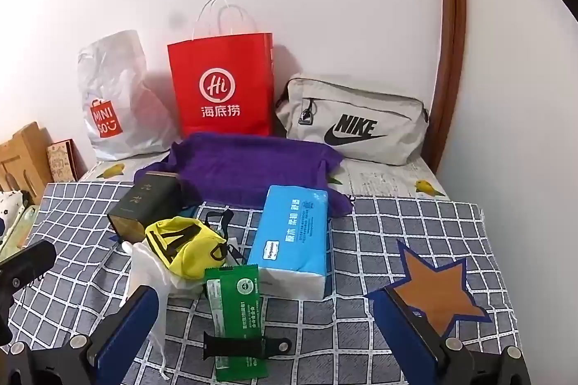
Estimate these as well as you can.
true distance the purple towel at (234, 170) to the green packet at (232, 287) = 31 cm.
3D distance between the blue tissue pack at (289, 246) and the yellow pouch at (182, 235) = 13 cm.
width across the blue tissue pack at (289, 246) = 8 cm.
